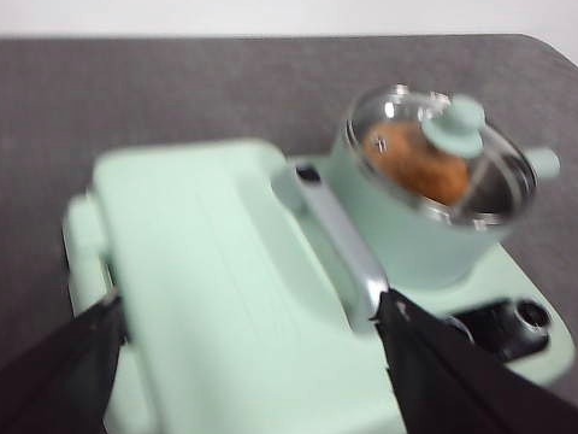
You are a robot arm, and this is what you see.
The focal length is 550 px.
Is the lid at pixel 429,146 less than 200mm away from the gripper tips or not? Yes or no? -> No
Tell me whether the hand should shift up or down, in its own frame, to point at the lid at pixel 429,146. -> Down
